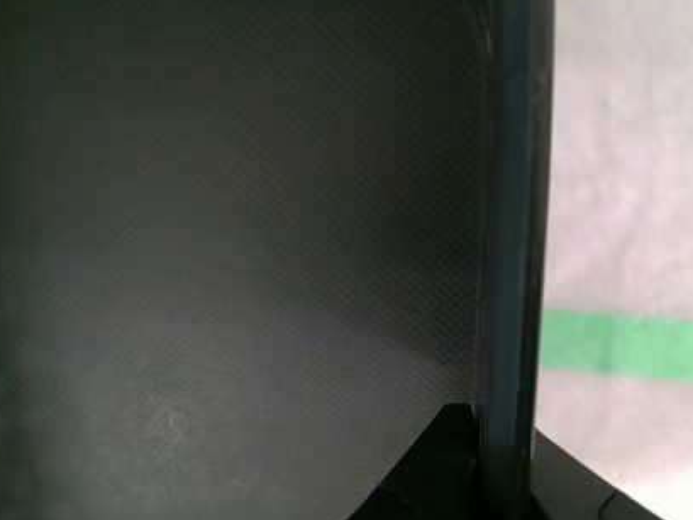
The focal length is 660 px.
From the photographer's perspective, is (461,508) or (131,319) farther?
(131,319)

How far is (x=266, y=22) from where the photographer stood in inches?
5.86

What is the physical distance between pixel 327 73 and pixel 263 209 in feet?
0.11

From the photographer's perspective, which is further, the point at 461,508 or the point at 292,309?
the point at 292,309

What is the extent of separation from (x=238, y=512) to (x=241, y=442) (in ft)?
0.07

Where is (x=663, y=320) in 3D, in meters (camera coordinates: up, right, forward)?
(-0.018, 0.096, 0.189)

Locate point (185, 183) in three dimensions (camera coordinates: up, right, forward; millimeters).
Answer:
(18, -37, 161)

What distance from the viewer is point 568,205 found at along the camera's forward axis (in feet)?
0.63

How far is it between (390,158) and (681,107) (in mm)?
94

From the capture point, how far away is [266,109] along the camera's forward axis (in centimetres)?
15.2

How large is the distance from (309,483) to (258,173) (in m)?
0.08

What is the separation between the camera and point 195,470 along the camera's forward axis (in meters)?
0.17

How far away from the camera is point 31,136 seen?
6.67 inches

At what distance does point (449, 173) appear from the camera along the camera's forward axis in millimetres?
142

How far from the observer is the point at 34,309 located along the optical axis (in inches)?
7.00

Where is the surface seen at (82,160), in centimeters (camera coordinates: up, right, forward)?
(2.4, -6.3, 16.7)

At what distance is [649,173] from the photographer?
18.4cm

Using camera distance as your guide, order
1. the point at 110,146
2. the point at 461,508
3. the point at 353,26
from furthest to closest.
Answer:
the point at 110,146 → the point at 353,26 → the point at 461,508

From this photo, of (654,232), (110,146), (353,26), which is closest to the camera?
(353,26)

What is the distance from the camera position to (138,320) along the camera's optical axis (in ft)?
0.56

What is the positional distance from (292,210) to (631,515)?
0.352 feet

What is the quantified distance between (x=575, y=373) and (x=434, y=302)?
0.08 metres
